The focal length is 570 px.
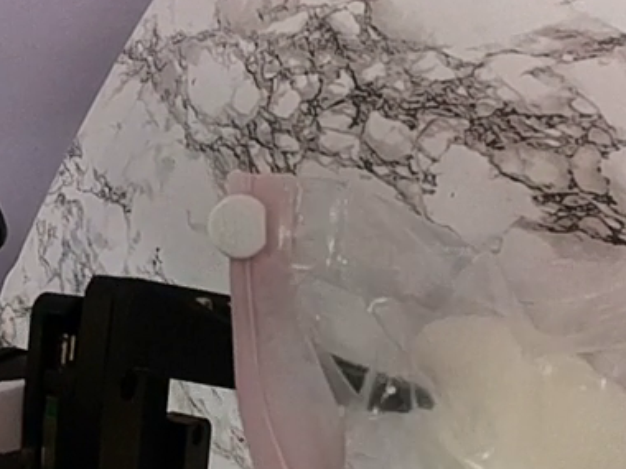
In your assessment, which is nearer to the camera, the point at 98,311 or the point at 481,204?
the point at 98,311

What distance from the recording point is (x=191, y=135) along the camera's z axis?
434 mm

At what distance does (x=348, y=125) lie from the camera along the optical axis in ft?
1.100

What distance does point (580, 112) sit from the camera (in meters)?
0.248

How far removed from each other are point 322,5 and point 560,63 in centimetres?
18.7

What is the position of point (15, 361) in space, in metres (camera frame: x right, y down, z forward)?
(-0.093, 0.038, 0.157)

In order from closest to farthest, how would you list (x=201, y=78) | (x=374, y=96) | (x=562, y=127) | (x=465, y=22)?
1. (x=562, y=127)
2. (x=465, y=22)
3. (x=374, y=96)
4. (x=201, y=78)

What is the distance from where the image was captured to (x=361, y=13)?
0.359 meters

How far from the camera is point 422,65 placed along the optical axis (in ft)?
1.032

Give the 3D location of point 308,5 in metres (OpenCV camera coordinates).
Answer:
(-0.002, -0.168, 0.394)

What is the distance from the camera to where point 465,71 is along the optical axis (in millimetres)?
295

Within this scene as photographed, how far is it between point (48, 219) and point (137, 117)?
0.536 feet

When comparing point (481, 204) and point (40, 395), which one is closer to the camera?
point (40, 395)

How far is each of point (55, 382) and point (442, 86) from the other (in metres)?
0.249

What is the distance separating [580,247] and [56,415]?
21.3cm

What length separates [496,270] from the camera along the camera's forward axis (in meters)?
0.252

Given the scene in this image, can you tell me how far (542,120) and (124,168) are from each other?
1.184 feet

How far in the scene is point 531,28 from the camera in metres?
0.277

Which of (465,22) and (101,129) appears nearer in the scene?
(465,22)

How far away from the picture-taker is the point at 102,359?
12.5cm

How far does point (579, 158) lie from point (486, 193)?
4.8 centimetres

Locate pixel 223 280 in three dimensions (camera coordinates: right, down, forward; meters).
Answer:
(-0.058, 0.029, 0.362)

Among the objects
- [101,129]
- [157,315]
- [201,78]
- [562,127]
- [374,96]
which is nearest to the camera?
[157,315]
